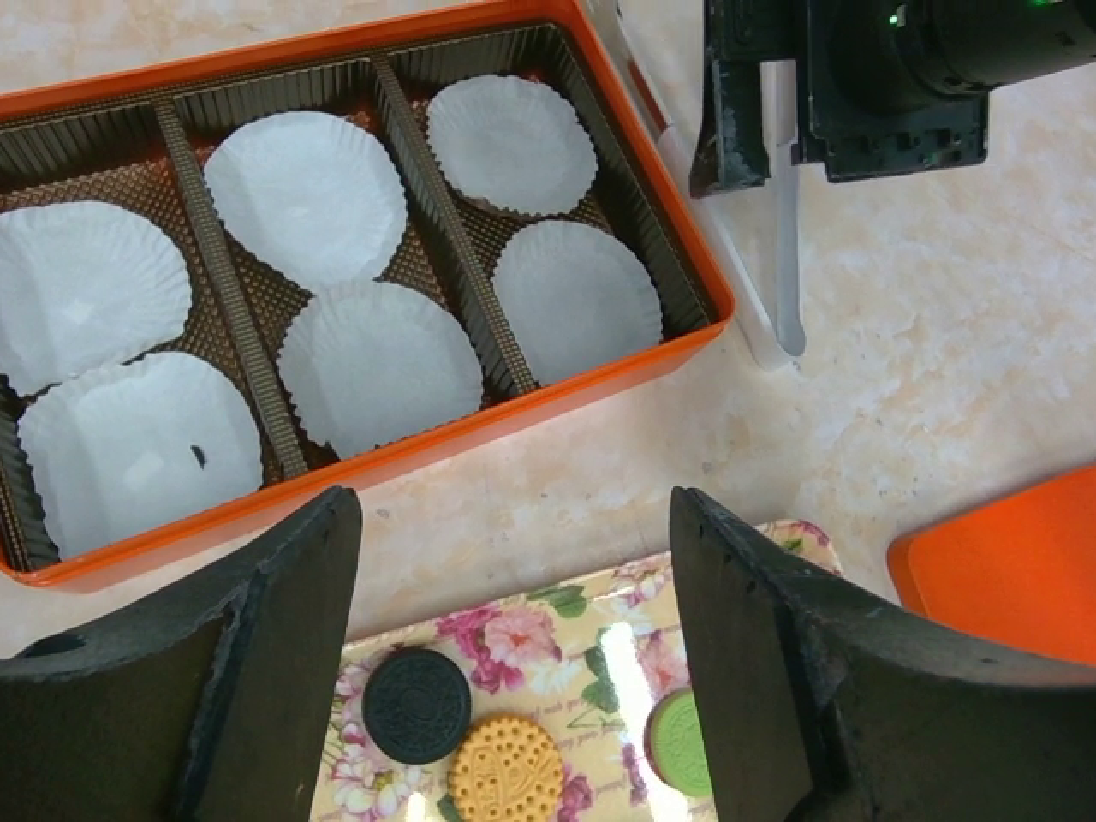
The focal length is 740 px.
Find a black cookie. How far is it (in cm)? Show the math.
Location: (416, 692)
Edges: (416, 648), (416, 764)
Size in the image = 764 - 648 = 116 px
Physical size ≈ 4.6 cm
Distance from the camera = focal length × physical size / size in the image = 740 × 4.6 / 116 = 29.3 cm
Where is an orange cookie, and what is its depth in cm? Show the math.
Location: (507, 757)
Edges: (452, 768), (560, 768)
Size in the image = 560 - 452 = 108 px
Physical size ≈ 4.6 cm
Distance from the camera = focal length × physical size / size in the image = 740 × 4.6 / 108 = 31.5 cm
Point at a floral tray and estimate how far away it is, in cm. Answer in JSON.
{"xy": [567, 651], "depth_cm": 33.9}
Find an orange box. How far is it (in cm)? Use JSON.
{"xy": [12, 547], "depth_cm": 26.8}
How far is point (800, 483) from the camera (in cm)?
39.3
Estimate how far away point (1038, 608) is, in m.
0.396
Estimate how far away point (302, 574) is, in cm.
10.8
